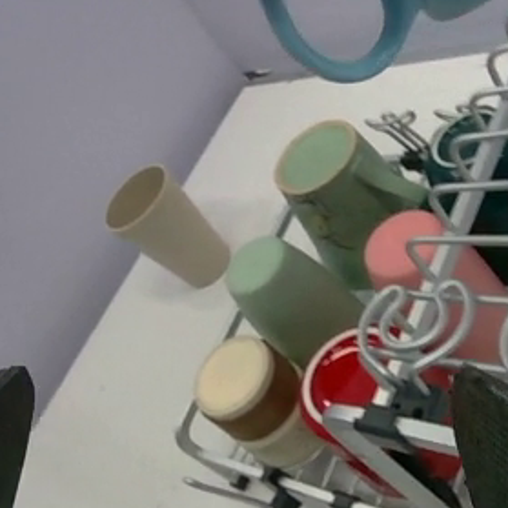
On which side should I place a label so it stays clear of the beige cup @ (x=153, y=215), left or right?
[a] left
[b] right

b

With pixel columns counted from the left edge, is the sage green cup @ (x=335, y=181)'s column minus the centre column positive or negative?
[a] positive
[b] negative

a

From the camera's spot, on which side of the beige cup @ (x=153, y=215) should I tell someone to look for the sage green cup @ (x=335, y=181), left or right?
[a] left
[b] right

b

